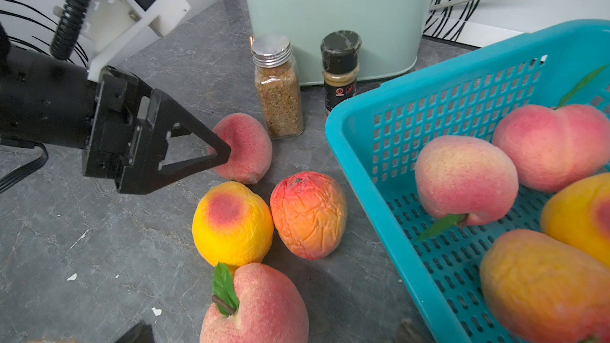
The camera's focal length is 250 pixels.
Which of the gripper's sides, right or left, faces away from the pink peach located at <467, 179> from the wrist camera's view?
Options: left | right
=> left
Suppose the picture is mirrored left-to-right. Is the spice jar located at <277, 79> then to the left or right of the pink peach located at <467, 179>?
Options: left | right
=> right
